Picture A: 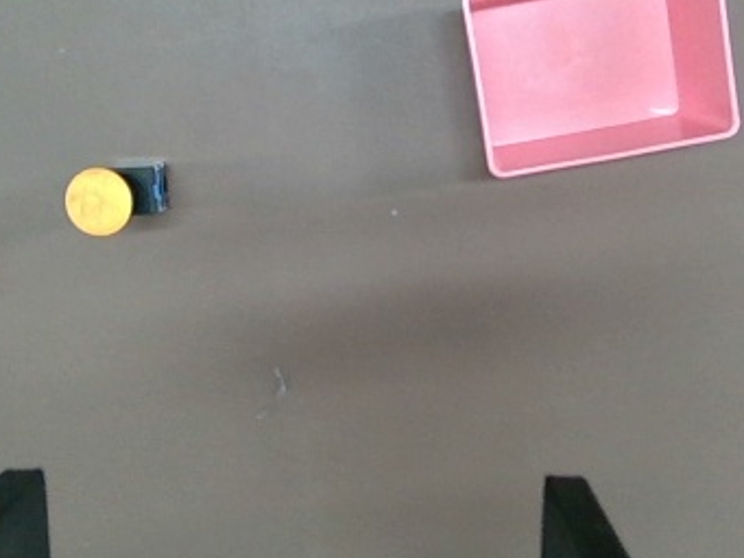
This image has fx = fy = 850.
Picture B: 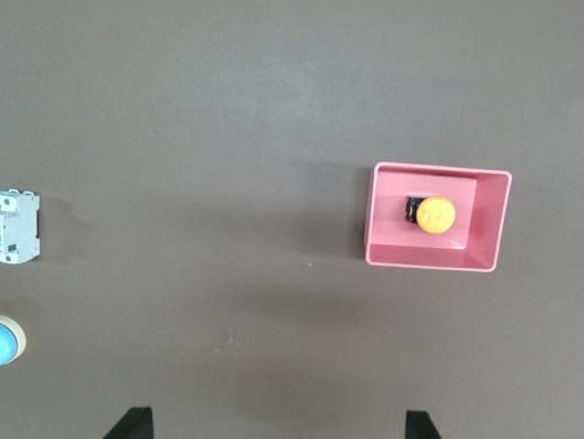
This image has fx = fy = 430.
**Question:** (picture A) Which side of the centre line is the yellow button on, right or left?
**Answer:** left

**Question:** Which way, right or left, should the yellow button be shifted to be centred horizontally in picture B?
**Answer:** left

